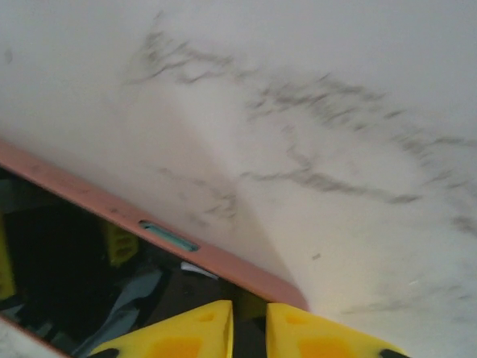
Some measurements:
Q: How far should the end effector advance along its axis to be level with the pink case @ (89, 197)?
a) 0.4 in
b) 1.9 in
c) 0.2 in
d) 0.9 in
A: d)
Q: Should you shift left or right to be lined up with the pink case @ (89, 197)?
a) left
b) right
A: a)
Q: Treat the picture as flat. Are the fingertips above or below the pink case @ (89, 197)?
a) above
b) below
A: b)
